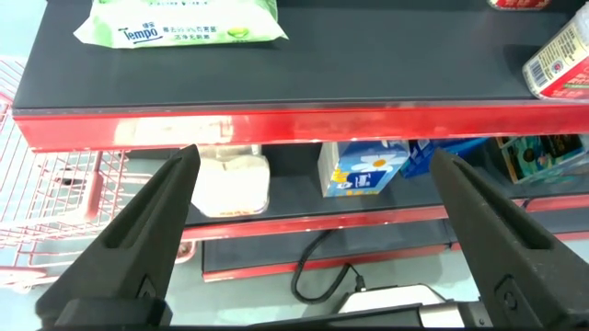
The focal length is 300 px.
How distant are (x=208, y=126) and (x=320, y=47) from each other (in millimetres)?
159

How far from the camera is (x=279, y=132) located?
1.095ft

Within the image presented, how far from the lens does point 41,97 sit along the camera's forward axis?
29.9cm

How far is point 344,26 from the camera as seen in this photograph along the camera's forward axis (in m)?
0.367

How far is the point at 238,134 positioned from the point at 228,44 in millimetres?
107

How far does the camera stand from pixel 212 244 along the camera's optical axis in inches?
40.10

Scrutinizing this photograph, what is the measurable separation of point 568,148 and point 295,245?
767 mm

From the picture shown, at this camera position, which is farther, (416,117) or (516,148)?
(516,148)

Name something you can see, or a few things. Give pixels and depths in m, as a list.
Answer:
- white pack (230, 179): 0.582 m
- blue carton (368, 170): 0.608 m

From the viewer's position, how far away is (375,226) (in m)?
1.049

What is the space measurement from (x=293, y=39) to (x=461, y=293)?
1.174m

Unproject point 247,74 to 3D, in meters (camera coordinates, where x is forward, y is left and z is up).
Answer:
(0.329, 0.050, 0.104)

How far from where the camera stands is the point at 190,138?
325mm

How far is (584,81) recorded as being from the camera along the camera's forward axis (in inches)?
12.36

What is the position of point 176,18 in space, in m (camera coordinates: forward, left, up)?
(0.301, 0.118, 0.153)

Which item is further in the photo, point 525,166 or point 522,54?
point 525,166

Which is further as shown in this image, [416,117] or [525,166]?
[525,166]

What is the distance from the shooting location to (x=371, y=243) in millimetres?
1032
